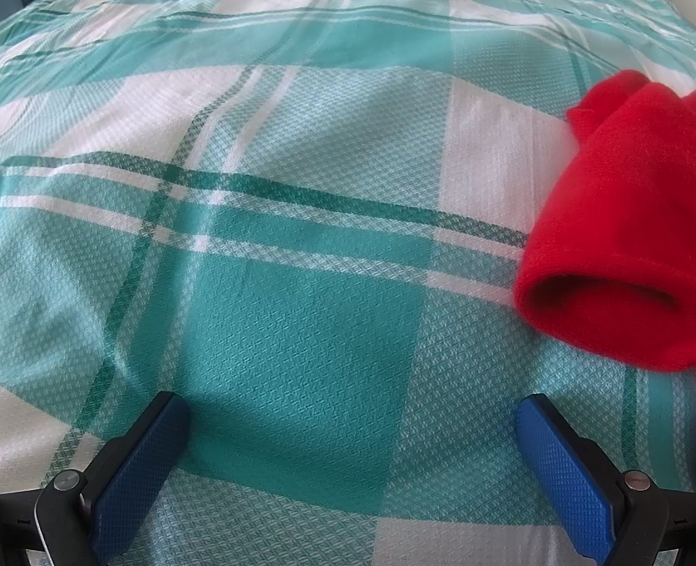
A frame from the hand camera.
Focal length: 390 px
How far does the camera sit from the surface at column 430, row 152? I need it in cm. 13.4 centimetres
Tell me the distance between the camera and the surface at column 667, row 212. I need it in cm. 9.4 centimetres
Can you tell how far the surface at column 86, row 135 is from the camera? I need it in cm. 13.7 centimetres
